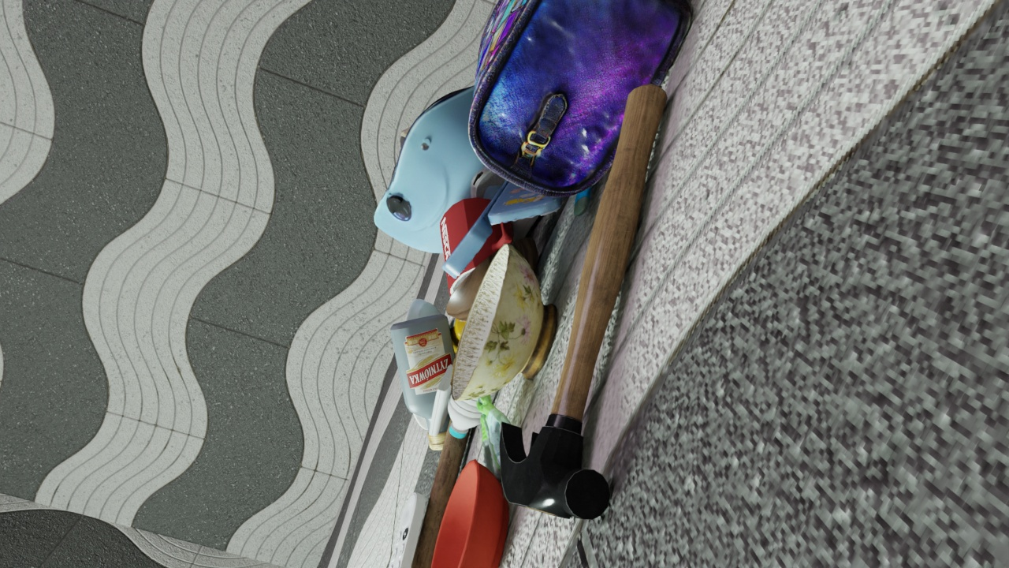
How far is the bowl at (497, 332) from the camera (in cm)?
64.6
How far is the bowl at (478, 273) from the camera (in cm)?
75.7
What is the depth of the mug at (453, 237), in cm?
86.1
